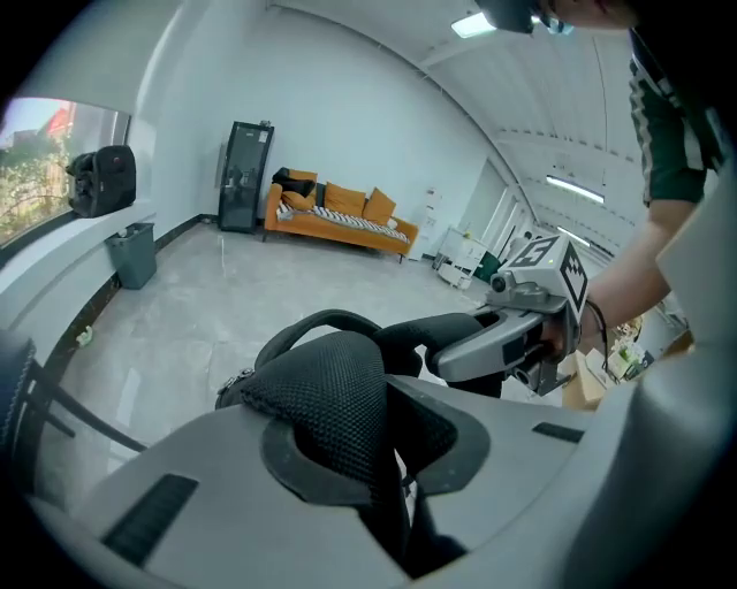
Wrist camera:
<question>Please give distance of the spot at (x=310, y=158) from the spot at (x=403, y=204). Give it in metres.</question>
<answer>1.69 m</answer>
<question>How much farther away does the spot at (x=210, y=261) sit than the spot at (x=238, y=334), in metres?</question>
<answer>0.36 m</answer>
<question>Distance of the black cabinet from the lens, in metres? It may not be in the frame, in which case answer null.</question>
<answer>1.38 m</answer>
